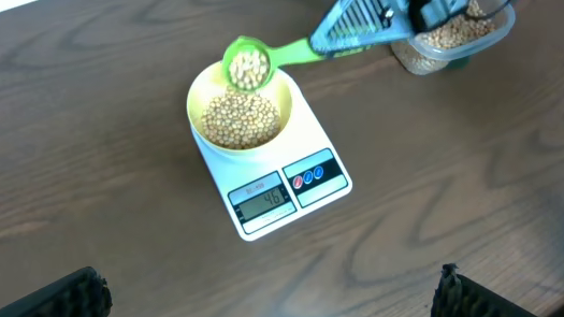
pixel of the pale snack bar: Not in the image.
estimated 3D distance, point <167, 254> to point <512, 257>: 41.8 centimetres.
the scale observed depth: 41.7 centimetres.
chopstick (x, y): Not in the image.
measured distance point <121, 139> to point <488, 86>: 52.5 centimetres.
